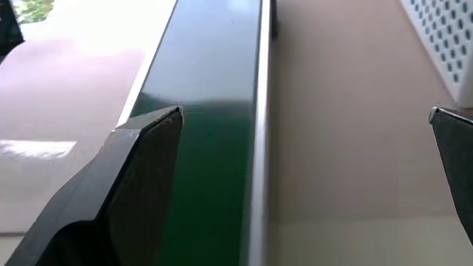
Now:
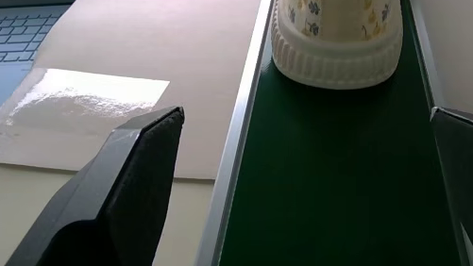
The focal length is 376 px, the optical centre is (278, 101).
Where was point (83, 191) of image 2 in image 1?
on the gripper
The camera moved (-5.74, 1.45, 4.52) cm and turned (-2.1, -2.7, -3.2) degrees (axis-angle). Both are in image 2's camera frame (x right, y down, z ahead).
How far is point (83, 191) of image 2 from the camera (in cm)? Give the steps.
In image 1: it moves with the camera, so can't triangulate
Estimated depth ≈ 6.3 cm
